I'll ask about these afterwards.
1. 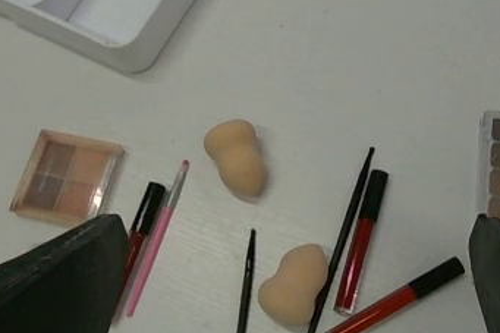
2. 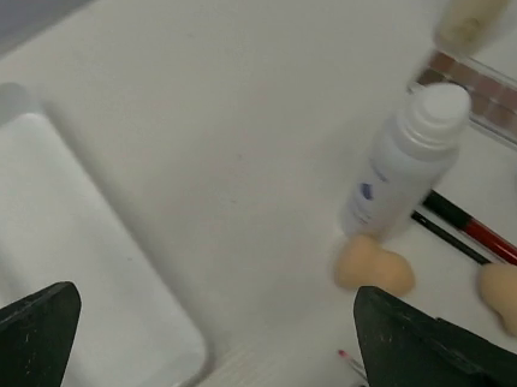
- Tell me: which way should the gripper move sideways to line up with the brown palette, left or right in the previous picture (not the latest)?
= left
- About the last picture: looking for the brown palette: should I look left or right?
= right
